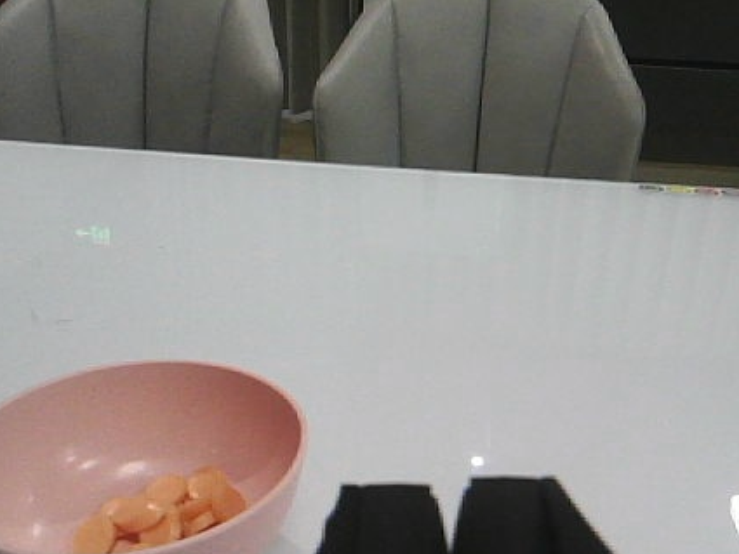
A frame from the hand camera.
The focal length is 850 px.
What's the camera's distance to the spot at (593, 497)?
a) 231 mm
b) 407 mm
b)
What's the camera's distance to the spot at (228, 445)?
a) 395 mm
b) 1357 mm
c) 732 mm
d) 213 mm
a)
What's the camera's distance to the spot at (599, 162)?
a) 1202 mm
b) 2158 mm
a)
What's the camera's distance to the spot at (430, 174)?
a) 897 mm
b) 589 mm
a)
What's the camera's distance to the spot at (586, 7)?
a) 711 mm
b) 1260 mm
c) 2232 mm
b)
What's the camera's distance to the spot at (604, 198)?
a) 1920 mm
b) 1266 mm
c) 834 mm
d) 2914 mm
c)
